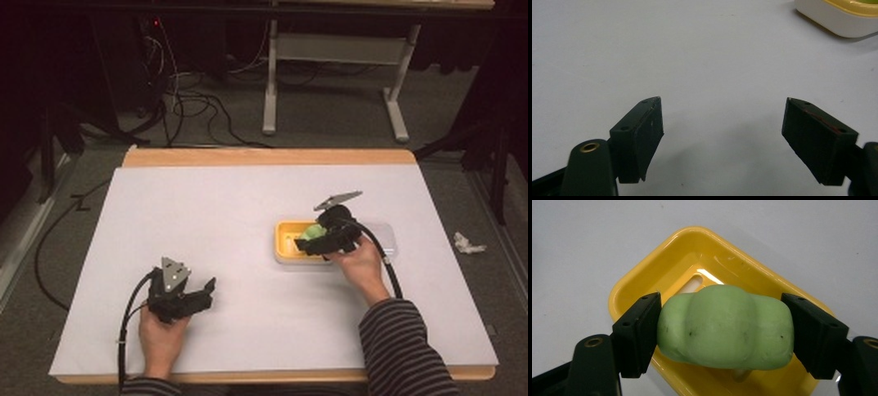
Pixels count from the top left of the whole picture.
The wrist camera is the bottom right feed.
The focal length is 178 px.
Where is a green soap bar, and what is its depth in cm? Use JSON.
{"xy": [726, 326], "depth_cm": 6.3}
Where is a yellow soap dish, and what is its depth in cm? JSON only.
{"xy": [655, 281], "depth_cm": 14.0}
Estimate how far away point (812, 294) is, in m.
0.145
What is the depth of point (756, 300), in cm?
7.9
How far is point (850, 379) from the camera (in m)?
0.061
